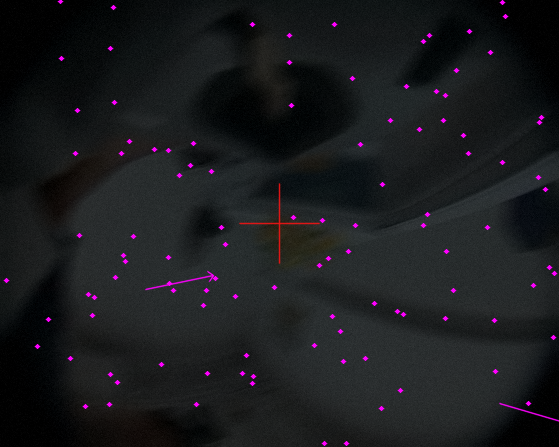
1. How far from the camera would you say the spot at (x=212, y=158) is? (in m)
approx. 0.189 metres
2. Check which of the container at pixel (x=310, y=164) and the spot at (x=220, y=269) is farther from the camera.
the spot at (x=220, y=269)
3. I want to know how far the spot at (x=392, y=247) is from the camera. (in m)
approx. 0.955 metres
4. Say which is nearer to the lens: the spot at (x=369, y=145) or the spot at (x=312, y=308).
the spot at (x=369, y=145)
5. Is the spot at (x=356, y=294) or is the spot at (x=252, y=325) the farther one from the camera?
the spot at (x=252, y=325)
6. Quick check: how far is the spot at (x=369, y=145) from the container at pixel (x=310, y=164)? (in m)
approx. 0.159 metres
